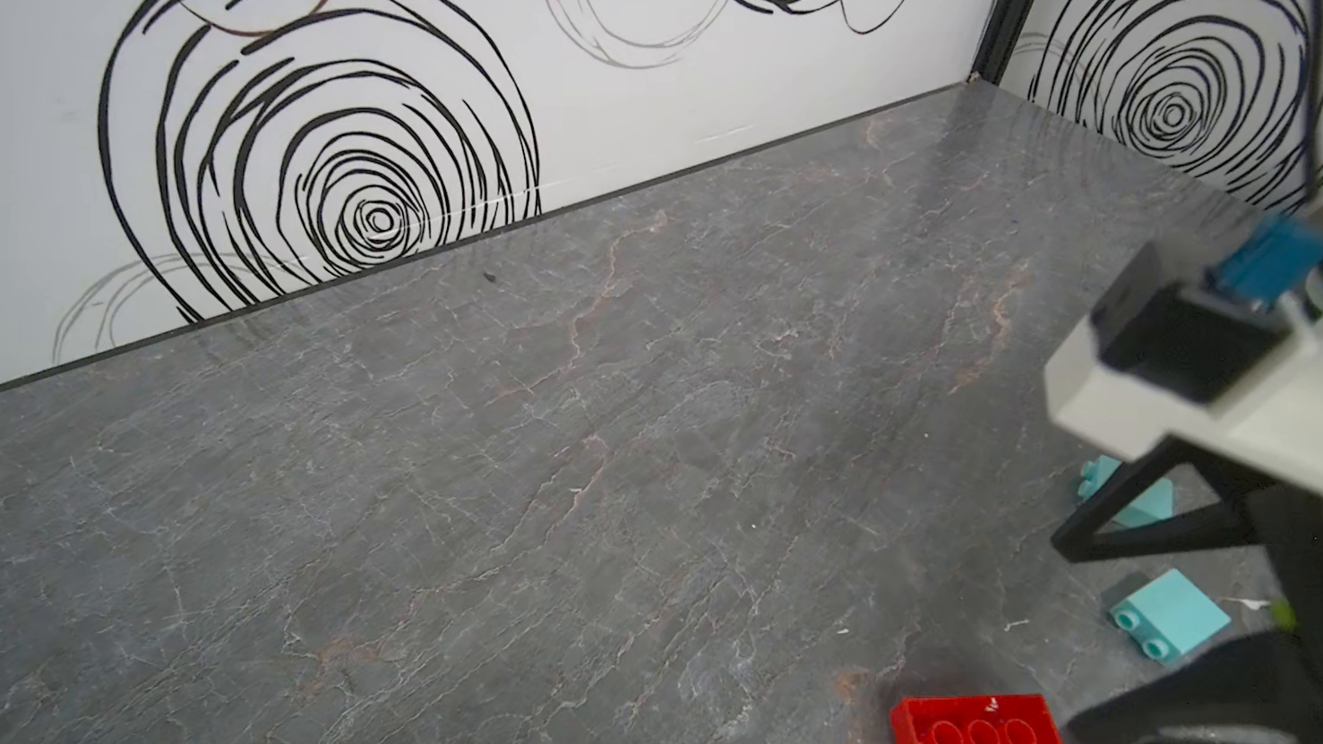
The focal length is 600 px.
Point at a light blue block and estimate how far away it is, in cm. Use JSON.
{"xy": [1164, 616], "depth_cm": 30.2}
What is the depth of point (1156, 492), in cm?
34.8
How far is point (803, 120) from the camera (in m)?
0.677
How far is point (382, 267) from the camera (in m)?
0.514
